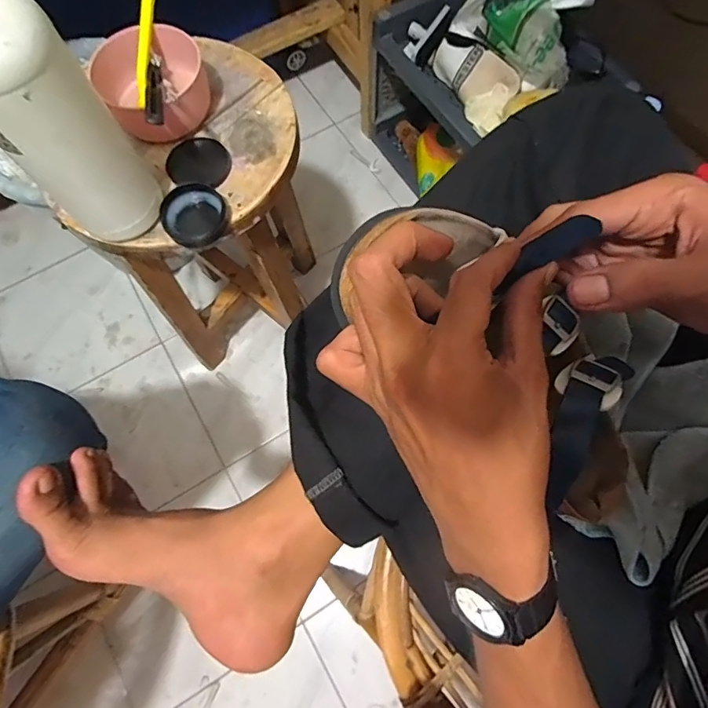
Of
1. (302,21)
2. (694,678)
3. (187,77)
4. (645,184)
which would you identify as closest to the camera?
(645,184)

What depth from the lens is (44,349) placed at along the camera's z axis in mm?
947

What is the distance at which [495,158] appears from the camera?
0.343 meters

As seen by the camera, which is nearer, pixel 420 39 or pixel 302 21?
pixel 420 39

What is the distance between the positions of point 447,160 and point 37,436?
2.888ft

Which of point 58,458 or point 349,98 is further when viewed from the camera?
point 349,98

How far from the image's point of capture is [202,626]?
33.7cm

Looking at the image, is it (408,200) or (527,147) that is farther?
(408,200)

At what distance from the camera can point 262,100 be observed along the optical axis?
0.511m

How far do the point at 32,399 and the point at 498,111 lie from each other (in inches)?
31.00

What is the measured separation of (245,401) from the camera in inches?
35.26

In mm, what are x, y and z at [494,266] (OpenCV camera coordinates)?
(62, -38, 200)

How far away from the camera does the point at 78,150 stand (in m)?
0.362

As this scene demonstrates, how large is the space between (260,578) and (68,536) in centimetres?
14.2

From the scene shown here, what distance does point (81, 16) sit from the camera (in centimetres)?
84.3

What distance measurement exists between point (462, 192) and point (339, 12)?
0.919 meters

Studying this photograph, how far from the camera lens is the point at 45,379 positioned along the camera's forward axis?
915 mm

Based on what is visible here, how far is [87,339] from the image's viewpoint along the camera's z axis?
37.81 inches

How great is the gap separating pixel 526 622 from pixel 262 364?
0.775 meters

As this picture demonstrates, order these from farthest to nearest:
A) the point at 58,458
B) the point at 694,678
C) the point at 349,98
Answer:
1. the point at 349,98
2. the point at 58,458
3. the point at 694,678

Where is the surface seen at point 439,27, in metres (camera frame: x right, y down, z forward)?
(0.164, -0.626, 0.874)

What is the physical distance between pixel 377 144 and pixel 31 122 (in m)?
0.882

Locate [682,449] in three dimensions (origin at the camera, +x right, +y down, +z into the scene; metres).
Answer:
(0.238, 0.069, 0.331)
